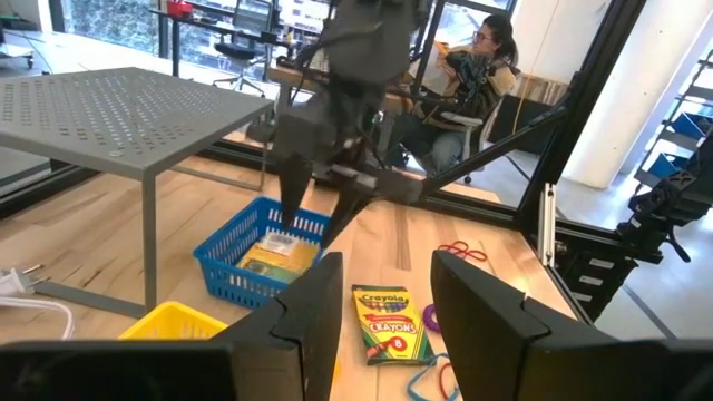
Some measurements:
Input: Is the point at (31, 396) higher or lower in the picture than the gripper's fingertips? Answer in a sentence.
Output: The point at (31, 396) is lower in the picture.
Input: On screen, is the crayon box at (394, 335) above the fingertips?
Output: No.
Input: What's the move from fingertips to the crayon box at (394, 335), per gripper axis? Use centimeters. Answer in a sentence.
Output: In the tool frame, the crayon box at (394, 335) is offset from the fingertips by 2.6 cm to the right, 20.0 cm down and 20.8 cm forward.
